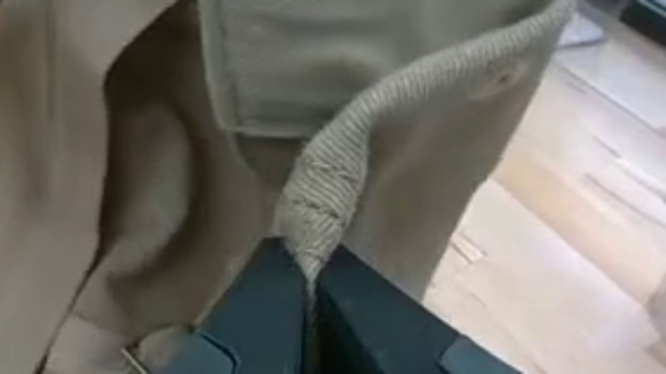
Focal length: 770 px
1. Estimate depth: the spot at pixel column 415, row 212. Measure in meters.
0.127
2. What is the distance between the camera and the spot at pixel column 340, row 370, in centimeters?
8.5
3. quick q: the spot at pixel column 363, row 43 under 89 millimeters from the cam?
No
